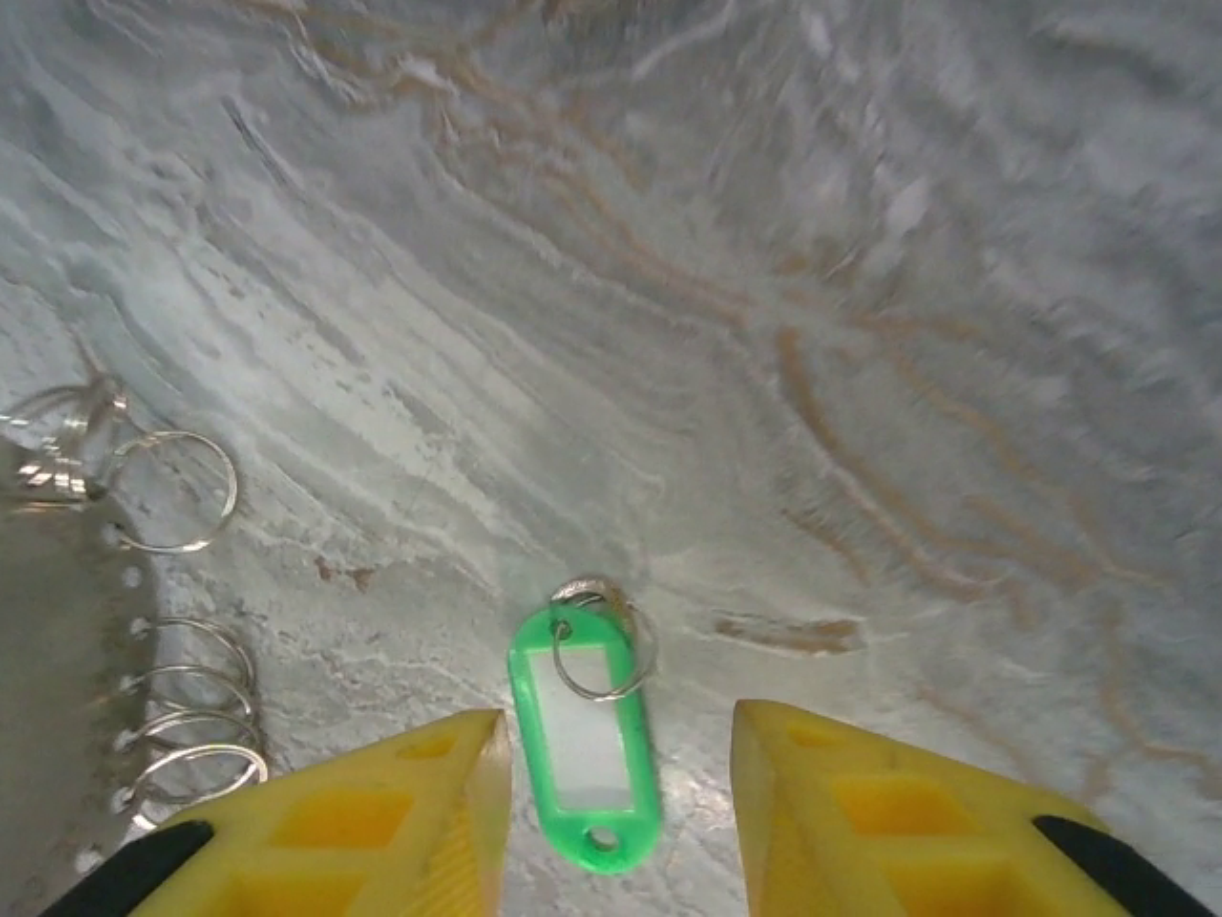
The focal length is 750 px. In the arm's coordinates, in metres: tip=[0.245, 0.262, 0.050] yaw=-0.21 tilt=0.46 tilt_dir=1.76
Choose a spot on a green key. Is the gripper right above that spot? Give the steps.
Green key: pixel (583, 734)
Going straight down, the gripper lands at: (659, 660)
Error right in the picture ~ -0.014 m
Error up in the picture ~ -0.013 m
Picture right, in the arm's axes = (cos(yaw), sin(yaw)) = (cos(-0.21), sin(-0.21)) = (0.978, -0.208)
Picture up, in the arm's axes = (-sin(yaw), cos(yaw)) = (0.208, 0.978)
Move = error right * picture right + error up * picture up = -0.014 * (0.978, -0.208) + (-0.013) * (0.208, 0.978) = (-0.016, -0.010) m
New position = tip + move = (0.245, 0.262) + (-0.016, -0.010) = (0.229, 0.252) m
Length of the move = sqrt((-0.016)**2 + (-0.010)**2) = 0.019 m
Lined up (within 0.02 m)? 0.019 < 0.02, so yes
